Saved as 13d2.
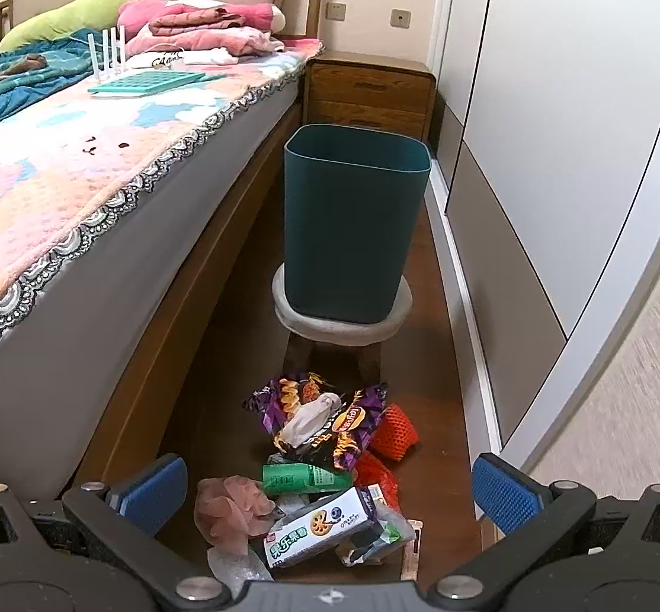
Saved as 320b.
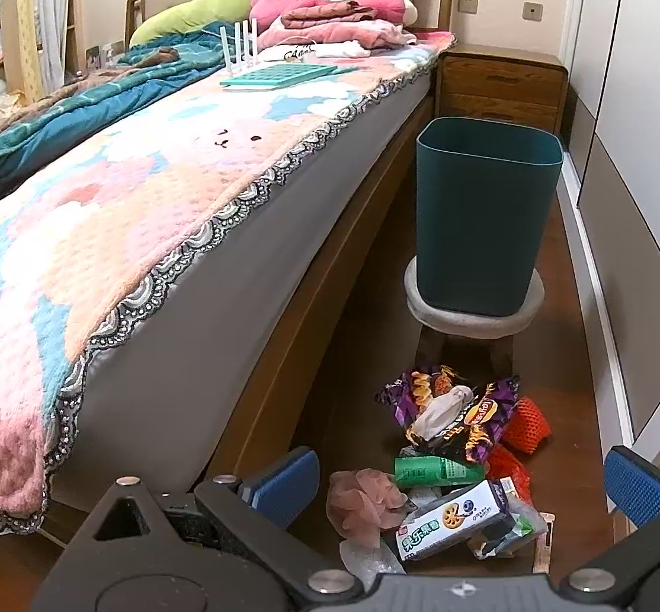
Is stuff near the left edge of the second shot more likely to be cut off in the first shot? yes
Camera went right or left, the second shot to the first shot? right
